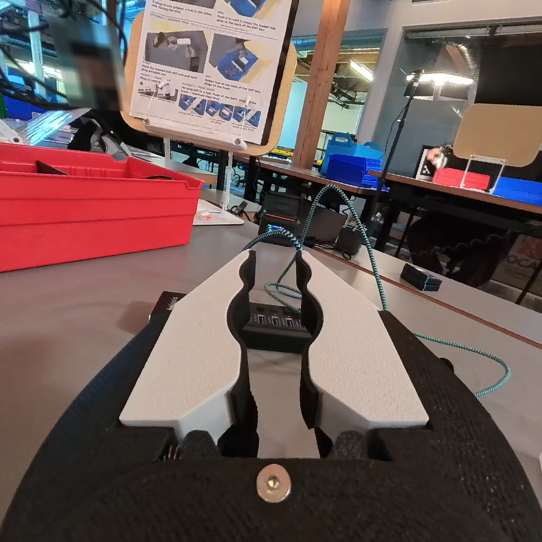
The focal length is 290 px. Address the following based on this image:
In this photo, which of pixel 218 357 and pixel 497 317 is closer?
pixel 218 357

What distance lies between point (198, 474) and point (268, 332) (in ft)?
0.70

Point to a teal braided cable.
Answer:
[374, 270]

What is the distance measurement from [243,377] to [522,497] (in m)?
0.06

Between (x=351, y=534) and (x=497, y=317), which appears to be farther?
(x=497, y=317)

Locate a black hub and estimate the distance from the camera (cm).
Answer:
(277,327), 26.8 cm

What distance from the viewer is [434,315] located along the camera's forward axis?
41.5 centimetres

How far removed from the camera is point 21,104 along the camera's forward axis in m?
1.58

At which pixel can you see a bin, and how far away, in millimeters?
(58, 202), 313 millimeters

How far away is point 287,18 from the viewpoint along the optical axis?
0.58 m

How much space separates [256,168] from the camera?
93.84 inches

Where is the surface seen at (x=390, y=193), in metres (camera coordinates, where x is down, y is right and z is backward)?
(-0.451, 0.705, -1.737)

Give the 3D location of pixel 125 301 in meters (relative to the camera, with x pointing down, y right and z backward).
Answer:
(0.033, -0.147, -0.302)

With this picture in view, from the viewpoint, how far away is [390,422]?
0.06 metres

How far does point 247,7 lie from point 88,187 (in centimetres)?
51.6

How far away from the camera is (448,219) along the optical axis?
1.66 metres

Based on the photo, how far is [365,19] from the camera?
3.69 m

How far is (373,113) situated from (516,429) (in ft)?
14.20

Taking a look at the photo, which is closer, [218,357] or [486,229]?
[218,357]

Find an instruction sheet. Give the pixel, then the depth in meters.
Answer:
[218, 34], 0.597 meters

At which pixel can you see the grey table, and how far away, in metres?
(20, 338), 0.228 metres

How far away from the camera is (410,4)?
3.36 meters
